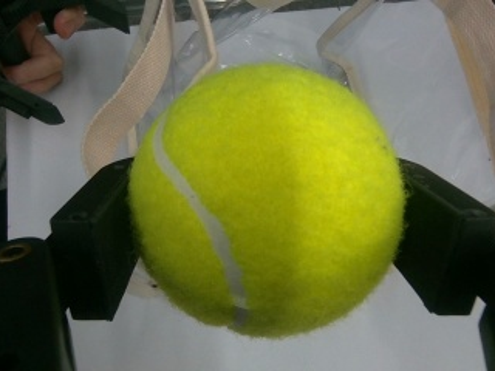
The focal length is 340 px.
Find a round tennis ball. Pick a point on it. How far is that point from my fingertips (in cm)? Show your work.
Where the fingertips would meet: at (261, 204), depth ≈ 11.2 cm
Round tennis ball: at (265, 190), depth ≈ 6.8 cm
Forward = object depth − fingertip depth = 6.8 − 11.2 = -4.4 cm
Right of the fingertips ≈ -0.3 cm
Down from the fingertips ≈ -0.5 cm
Total distance = √(forward² + right² + down²) = √((-4.4)² + (-0.3)² + (-0.5)²) = 4.4 cm
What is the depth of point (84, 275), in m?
0.073
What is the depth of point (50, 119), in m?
0.240
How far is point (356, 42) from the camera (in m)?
0.386
